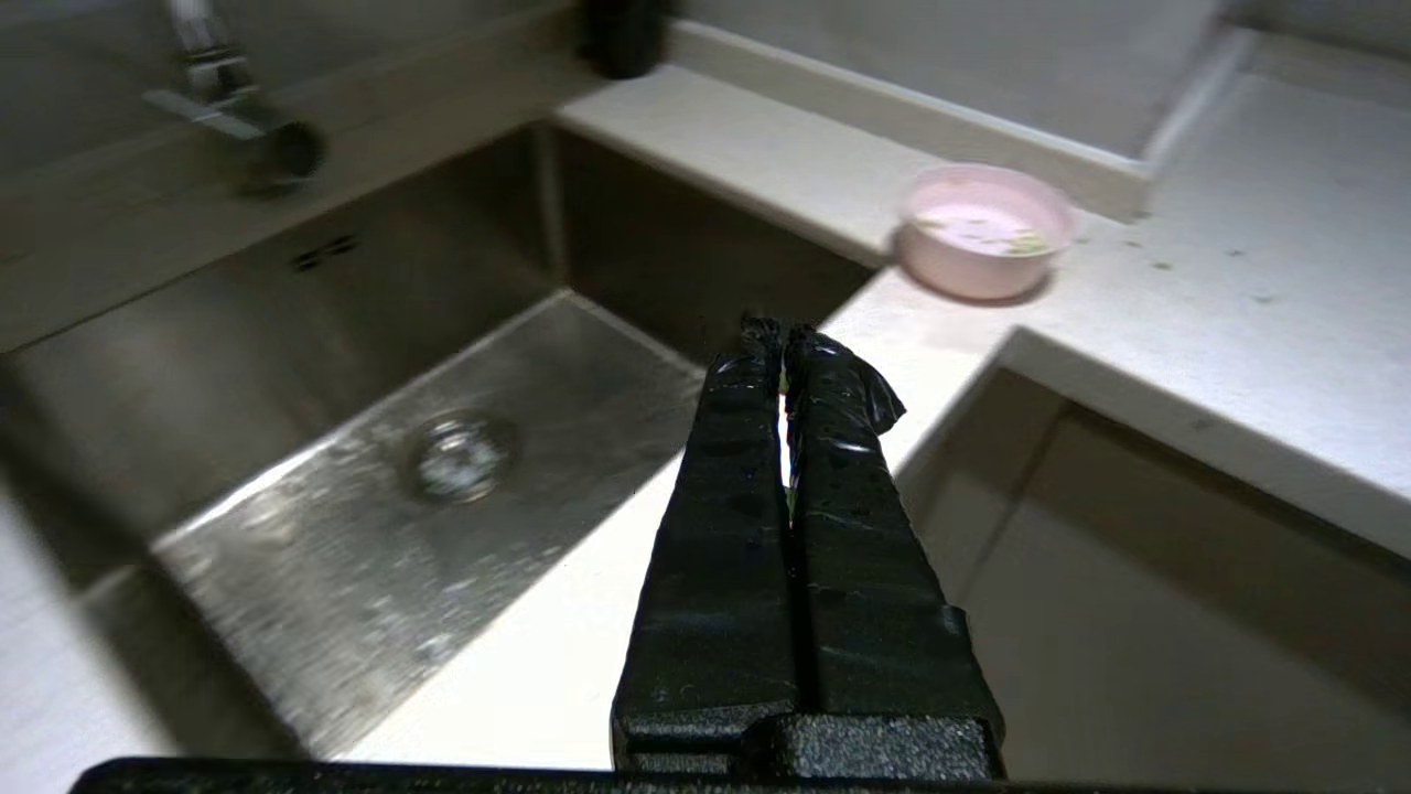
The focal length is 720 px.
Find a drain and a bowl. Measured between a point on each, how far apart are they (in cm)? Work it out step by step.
Drain: at (463, 442), depth ~ 68.6 cm
Bowl: at (987, 218), depth ~ 54.0 cm
Offset across the image ~ 47.6 cm
Depth offset = 68.6 - 54.0 = 14.6 cm
Distance = sqrt(offset across the image**2 + depth offset**2) = sqrt(47.6**2 + 14.6**2) = 49.8 cm
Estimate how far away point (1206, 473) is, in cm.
47.8
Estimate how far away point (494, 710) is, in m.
0.308
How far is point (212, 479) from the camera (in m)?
0.617
